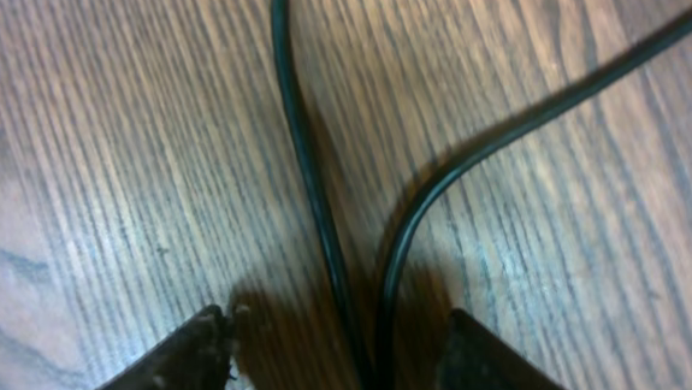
**Question:** depth from camera for the spot at [341, 294]
Give it in millimetres. Roughly is fine.
**Answer:** 99 millimetres

**Question:** Please tell me the depth of the spot at [17, 182] as seen from the camera. Give it in millimetres. Roughly is fine.
**Answer:** 104 millimetres

**Question:** Estimate how far from the lens the spot at [643, 265] is. Give it in millimetres. Roughly is fine.
**Answer:** 98 millimetres

**Question:** What distance is the spot at [395, 92] from the camera at? Give it in millimetres. Roughly is fine.
**Answer:** 99 millimetres

